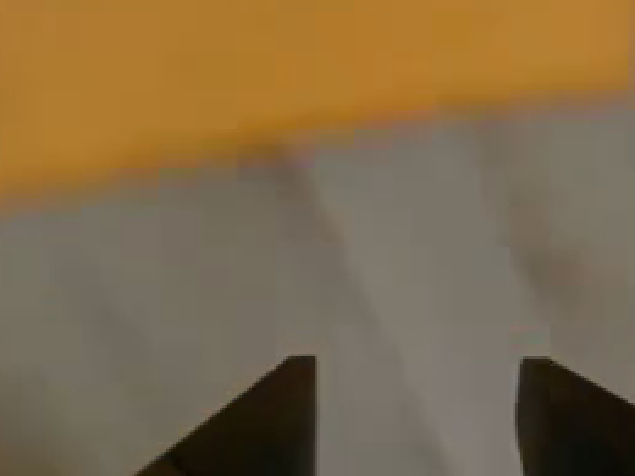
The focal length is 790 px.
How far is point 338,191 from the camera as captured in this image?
0.720 feet

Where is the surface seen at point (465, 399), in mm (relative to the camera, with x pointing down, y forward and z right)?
(50, 241, 46)

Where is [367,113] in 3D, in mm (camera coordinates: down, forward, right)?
(-34, 215, 14)

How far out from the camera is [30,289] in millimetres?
213

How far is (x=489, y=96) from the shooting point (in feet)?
0.72

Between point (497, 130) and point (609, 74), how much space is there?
1.43 inches

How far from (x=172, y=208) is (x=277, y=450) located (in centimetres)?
14.6

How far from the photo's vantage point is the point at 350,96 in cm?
21.3

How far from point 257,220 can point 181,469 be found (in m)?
0.15

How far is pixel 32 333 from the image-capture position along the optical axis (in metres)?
0.22

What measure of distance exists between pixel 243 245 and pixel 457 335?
70 millimetres

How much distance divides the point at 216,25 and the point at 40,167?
0.06 m

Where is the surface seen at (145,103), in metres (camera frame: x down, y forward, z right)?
(-0.034, 0.206, -0.044)

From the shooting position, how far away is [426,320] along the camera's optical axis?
9.15 inches

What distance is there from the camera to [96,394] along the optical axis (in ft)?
0.73

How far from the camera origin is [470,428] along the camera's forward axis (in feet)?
0.80

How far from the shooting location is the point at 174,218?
214 mm

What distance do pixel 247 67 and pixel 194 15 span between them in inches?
0.71
